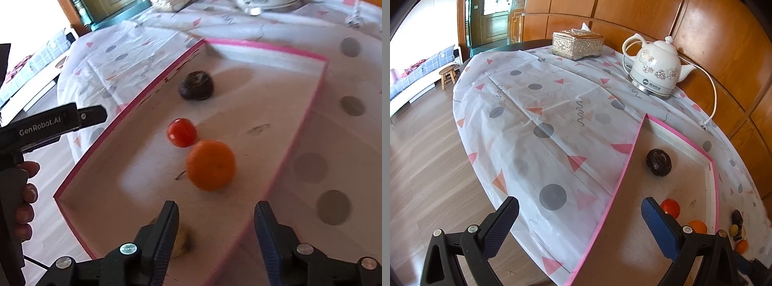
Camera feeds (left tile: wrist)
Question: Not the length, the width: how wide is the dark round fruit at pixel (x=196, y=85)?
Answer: around 4.0 cm

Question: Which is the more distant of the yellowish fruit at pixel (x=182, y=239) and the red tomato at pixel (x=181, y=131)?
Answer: the red tomato

